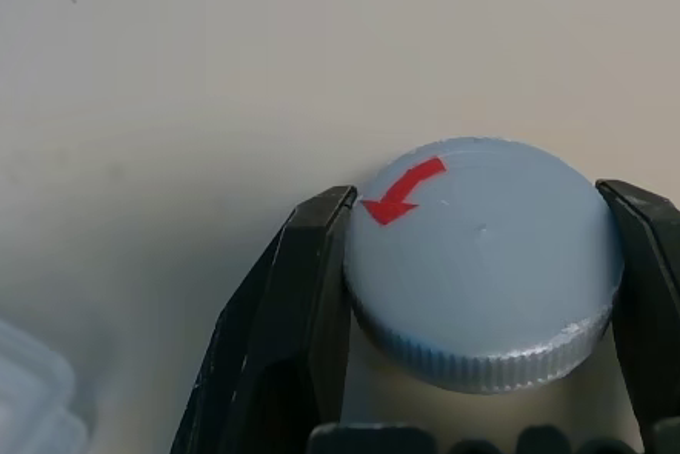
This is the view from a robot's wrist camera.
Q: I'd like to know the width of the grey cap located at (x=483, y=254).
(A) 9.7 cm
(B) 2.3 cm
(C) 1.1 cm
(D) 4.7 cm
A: D
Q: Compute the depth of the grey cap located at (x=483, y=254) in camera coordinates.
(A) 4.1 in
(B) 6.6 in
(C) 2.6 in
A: A
